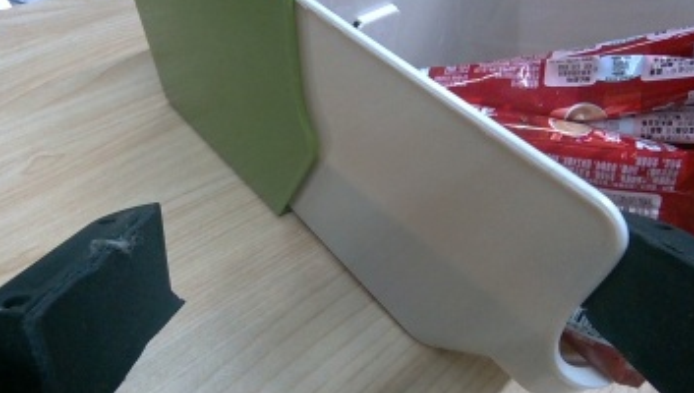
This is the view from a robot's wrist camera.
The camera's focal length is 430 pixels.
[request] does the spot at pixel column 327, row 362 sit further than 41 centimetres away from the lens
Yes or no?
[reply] no
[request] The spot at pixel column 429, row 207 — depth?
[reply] About 10.7 centimetres from the camera.
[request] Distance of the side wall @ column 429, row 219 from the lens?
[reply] Estimated at 10.9 centimetres.
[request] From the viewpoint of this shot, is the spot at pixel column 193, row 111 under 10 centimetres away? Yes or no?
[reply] no
